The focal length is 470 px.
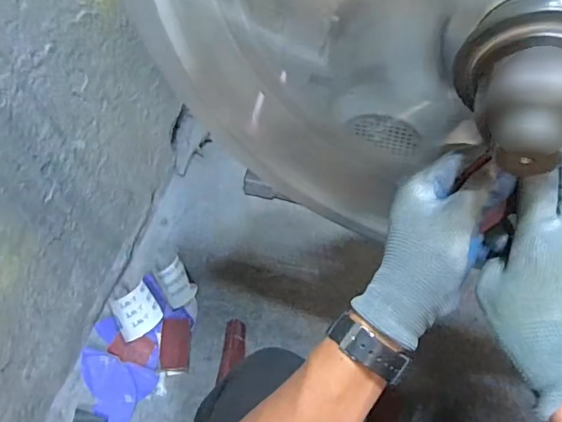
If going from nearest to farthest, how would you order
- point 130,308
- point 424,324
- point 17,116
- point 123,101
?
1. point 424,324
2. point 17,116
3. point 123,101
4. point 130,308

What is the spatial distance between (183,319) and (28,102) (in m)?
0.47

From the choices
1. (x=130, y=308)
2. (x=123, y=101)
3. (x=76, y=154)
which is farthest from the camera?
(x=130, y=308)

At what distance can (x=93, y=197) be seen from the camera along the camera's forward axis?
782mm

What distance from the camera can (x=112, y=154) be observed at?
79.7 centimetres

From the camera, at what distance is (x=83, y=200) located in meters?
0.76

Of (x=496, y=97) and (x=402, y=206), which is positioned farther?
(x=402, y=206)

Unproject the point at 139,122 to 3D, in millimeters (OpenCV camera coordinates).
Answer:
(-259, -162, 853)

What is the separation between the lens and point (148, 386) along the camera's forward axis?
0.82 metres

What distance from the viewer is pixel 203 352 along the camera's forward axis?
863 millimetres

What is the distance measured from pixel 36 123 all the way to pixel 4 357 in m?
0.34

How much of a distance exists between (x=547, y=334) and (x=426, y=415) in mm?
580

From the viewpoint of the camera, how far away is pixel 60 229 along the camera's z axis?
2.357 ft

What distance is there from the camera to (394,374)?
0.34 meters

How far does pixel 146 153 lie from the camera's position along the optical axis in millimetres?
903

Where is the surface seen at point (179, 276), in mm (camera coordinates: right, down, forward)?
(-201, 130, 919)

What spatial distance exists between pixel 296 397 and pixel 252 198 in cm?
68.6

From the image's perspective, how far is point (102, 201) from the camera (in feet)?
2.64

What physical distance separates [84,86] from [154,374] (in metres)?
0.50

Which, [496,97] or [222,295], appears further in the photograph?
[222,295]

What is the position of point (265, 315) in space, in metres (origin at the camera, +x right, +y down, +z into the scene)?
(-0.031, 0.203, 0.903)

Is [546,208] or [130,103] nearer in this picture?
[546,208]

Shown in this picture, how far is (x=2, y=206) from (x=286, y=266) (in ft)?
1.72
